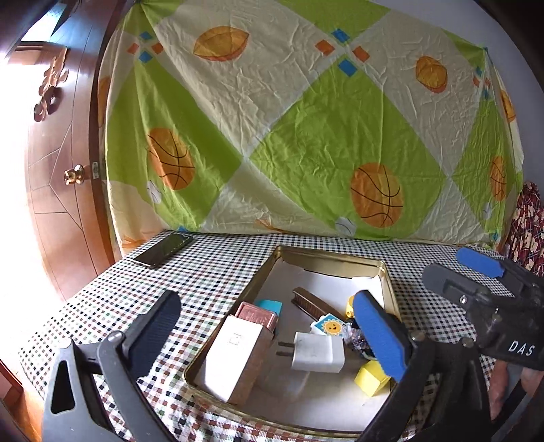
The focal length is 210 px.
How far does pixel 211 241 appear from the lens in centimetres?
50.3

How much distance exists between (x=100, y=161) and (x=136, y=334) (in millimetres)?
658

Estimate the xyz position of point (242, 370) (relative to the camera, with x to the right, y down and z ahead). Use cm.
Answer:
(-1.9, 11.0, 13.9)

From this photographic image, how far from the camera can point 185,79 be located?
0.38m

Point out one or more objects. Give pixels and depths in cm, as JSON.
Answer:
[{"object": "white plug charger", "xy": [318, 352], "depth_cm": 16.0}, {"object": "white cardboard box", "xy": [234, 357], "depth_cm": 14.9}, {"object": "shallow gold metal tin", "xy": [326, 258], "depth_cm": 35.0}]

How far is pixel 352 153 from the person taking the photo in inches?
16.20

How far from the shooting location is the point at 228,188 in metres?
0.49

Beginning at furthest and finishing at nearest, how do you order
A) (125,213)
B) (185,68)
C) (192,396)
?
(125,213) → (185,68) → (192,396)

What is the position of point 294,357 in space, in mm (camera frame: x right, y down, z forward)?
(25, 108, 155)

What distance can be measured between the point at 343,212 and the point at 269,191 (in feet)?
0.61

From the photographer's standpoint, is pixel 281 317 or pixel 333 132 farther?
pixel 333 132

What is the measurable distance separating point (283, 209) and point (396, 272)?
30.3 centimetres

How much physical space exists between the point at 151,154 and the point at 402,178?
62.9cm

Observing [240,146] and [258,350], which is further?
[240,146]

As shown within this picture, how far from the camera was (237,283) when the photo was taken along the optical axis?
34.7 centimetres

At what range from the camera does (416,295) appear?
293 mm

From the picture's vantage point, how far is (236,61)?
1.154 feet

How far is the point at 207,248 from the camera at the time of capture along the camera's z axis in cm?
47.1
